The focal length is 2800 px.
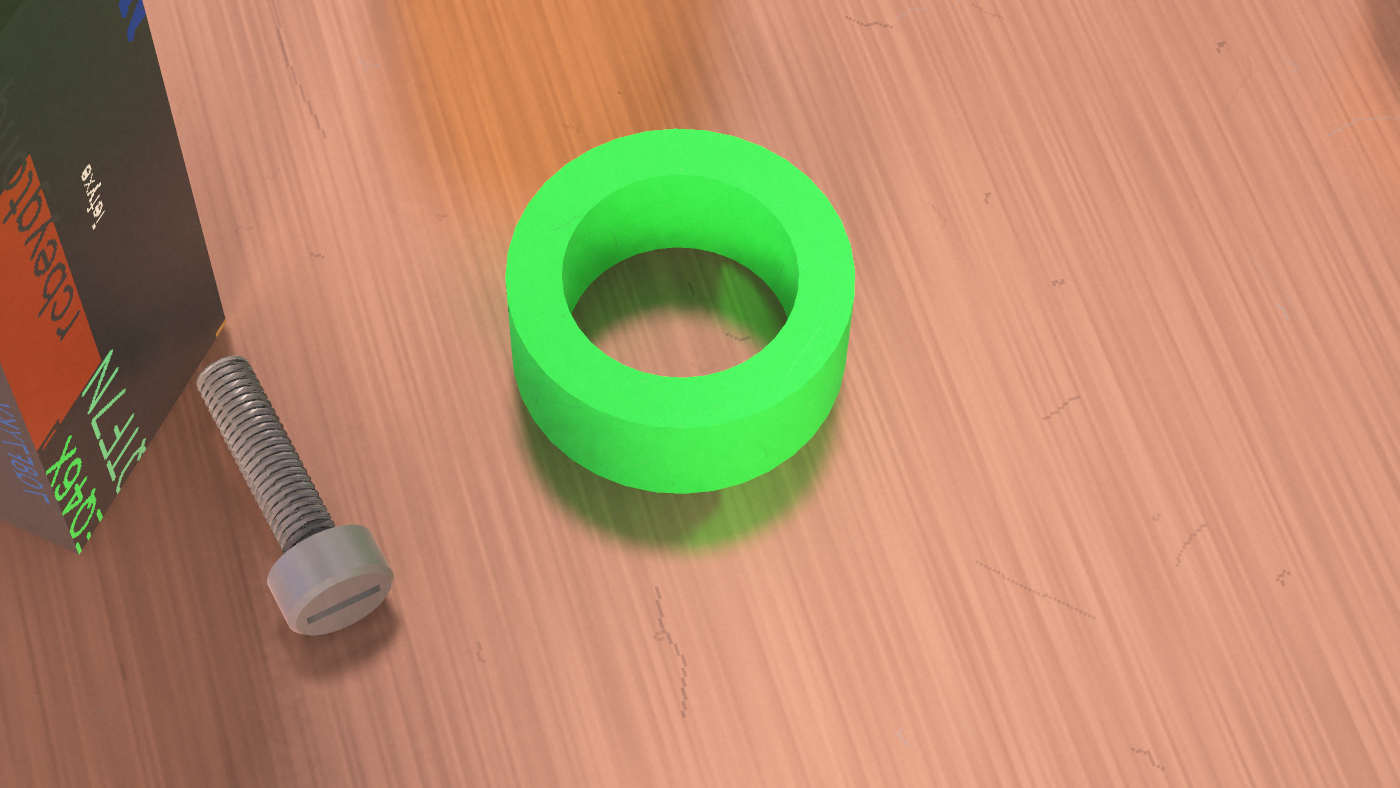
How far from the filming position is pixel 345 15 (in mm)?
421

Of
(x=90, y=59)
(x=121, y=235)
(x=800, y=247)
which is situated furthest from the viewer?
(x=800, y=247)

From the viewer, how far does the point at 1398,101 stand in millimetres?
417

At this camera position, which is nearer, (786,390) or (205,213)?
(786,390)

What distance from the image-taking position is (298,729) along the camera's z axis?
14.41 inches

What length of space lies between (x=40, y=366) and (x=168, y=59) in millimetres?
88

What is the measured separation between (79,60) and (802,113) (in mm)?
128

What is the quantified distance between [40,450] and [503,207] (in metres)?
0.084

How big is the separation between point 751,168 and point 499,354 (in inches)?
1.74

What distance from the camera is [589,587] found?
376mm

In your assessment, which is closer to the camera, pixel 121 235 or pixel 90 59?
pixel 90 59

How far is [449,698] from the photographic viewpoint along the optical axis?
14.50 inches

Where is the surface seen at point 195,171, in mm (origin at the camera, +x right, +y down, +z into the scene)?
(-73, -32, 407)

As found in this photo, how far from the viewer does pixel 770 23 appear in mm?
422

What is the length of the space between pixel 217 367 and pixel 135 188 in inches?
1.53

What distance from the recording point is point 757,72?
0.417 m

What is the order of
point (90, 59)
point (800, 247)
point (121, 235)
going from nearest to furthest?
point (90, 59), point (121, 235), point (800, 247)

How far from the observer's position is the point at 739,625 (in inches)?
14.73

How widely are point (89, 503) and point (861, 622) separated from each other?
10.4 cm

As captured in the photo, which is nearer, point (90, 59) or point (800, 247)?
point (90, 59)

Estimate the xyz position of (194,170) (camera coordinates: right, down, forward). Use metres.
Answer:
(-0.073, -0.032, 0.407)

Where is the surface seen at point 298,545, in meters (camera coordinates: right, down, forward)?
(-0.052, 0.020, 0.362)

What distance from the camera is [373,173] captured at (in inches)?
16.05
